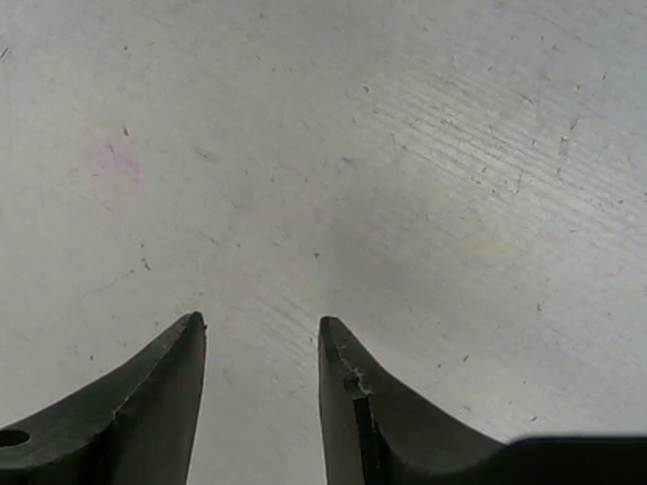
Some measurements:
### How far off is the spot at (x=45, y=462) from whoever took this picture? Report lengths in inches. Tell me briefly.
Approximately 2.3 in.

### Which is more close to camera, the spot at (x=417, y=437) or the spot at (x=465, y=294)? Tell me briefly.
The spot at (x=417, y=437), by the look of it.

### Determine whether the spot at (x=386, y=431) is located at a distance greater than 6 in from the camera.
No.

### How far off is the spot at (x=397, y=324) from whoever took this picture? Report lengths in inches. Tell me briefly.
Roughly 9.6 in.

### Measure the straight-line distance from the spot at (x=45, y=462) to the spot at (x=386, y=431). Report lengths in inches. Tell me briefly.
Close to 1.7 in.

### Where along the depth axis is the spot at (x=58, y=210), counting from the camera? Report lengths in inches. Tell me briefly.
The depth is 10.4 in.

